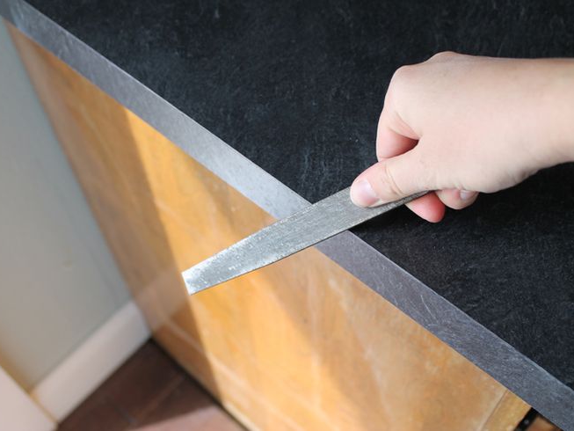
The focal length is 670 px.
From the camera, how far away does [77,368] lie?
1.21m

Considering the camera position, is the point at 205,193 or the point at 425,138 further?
the point at 205,193

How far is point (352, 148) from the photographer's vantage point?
1.68 ft

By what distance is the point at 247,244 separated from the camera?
1.61ft

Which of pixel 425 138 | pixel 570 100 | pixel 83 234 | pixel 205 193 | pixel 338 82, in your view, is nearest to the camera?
pixel 570 100

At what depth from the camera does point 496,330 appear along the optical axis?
430 millimetres

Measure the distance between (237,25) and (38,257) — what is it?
582 millimetres

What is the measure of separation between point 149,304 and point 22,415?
10.8 inches

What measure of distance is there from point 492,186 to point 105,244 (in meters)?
0.82

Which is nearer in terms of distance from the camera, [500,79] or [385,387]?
[500,79]

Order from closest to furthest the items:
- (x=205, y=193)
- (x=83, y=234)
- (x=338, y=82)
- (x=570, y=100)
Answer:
(x=570, y=100), (x=338, y=82), (x=205, y=193), (x=83, y=234)

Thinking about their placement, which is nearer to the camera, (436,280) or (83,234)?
(436,280)

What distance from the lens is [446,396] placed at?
0.57m

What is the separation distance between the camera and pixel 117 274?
1168mm

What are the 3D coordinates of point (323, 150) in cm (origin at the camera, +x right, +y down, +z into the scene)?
(3, -5, 51)

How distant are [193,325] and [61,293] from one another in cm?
24

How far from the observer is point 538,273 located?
451 mm

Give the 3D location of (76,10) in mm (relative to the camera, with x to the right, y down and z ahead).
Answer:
(-192, -188, 611)

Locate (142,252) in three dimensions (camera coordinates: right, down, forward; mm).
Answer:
(-210, 53, 974)

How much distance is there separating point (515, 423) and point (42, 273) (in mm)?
757

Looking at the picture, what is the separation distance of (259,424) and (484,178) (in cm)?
83

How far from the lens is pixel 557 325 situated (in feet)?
1.42

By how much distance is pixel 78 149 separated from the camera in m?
0.87
